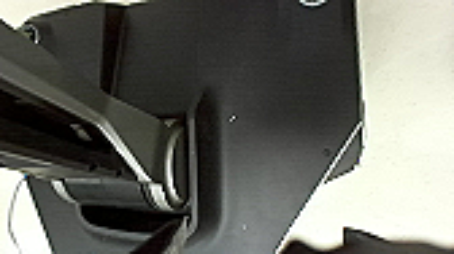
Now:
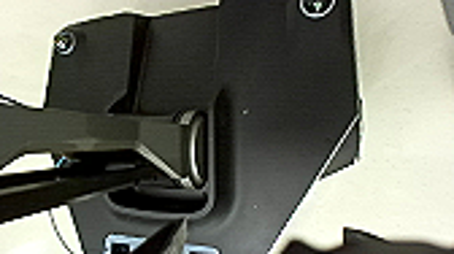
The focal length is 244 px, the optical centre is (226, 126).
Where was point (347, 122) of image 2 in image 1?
[348, 133]
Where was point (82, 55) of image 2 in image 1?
[48, 50]
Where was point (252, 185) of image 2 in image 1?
[242, 201]
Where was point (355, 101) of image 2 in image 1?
[358, 106]
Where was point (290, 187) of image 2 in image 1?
[284, 204]
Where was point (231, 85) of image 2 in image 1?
[215, 86]
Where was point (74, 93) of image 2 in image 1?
hidden
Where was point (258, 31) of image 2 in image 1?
[245, 22]
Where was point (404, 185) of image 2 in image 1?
[405, 183]
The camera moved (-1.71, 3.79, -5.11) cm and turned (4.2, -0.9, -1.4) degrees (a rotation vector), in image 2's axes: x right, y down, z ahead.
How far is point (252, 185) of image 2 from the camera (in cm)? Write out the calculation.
In image 1: (242, 201)
Lens distortion: small
With the camera's turn undone = (242, 201) rotated by (-4.2, 0.9, 1.4) degrees = (244, 222)
Disparity in y = 222 - 185 = 37 px
Pixels from centre = 222 - 126 = 96 px
Depth = (focal length * move down - pixels from centre * move ahead) / disparity = (244 * 3.79 - 96 * (-5.11)) / 37 = (924.76 - (-490.56)) / 37 = 1415.32 / 37 = 38.3 cm
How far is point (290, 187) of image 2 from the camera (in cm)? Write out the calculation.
In image 1: (284, 204)
Lens distortion: small
With the camera's turn undone = (284, 204) rotated by (-4.2, 0.9, 1.4) degrees = (287, 226)
Disparity in y = 226 - 187 = 39 px
Pixels from centre = 226 - 126 = 100 px
Depth = (focal length * move down - pixels from centre * move ahead) / disparity = (244 * 3.79 - 100 * (-5.11)) / 39 = (924.76 - (-511)) / 39 = 1435.76 / 39 = 36.8 cm
